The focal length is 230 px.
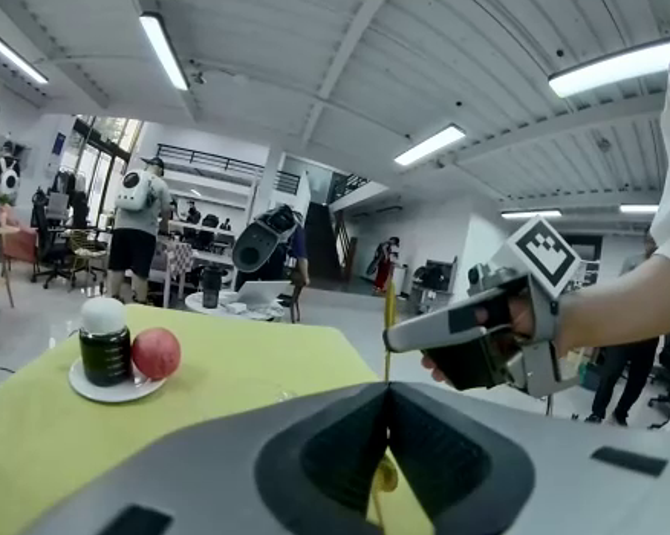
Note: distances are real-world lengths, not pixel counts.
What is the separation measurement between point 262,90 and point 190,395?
3.056 m

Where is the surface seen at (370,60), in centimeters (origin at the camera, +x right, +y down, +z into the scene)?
(21.8, -174.0, 154.6)

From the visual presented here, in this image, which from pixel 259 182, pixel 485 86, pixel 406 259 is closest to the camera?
pixel 485 86

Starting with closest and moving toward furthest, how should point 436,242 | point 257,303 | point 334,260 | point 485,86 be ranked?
1. point 257,303
2. point 485,86
3. point 436,242
4. point 334,260

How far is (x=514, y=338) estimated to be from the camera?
0.158 meters

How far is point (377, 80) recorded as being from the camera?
1.769 meters

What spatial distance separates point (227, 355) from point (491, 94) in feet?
8.099

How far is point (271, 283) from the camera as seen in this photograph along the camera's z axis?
43.66 inches

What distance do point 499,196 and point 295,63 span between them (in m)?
3.496

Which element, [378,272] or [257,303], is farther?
[378,272]

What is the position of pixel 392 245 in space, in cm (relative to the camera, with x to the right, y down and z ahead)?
(109.8, -43.6, 435.0)

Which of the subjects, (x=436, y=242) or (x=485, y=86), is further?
(x=436, y=242)

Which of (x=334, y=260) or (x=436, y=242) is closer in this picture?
(x=436, y=242)

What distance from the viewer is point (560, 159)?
1.730 meters

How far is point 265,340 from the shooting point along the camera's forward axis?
0.515 metres

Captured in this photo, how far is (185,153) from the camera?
13.327 feet

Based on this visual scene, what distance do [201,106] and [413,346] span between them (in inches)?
157.03

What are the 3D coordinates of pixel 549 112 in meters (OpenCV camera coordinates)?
(1.815, -1.432, 1.263)

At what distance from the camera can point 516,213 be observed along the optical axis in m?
3.076

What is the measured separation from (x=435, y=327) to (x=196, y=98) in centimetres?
386.0

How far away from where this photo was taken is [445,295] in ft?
12.091

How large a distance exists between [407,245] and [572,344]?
4523mm

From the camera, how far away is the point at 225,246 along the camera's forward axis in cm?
394.2
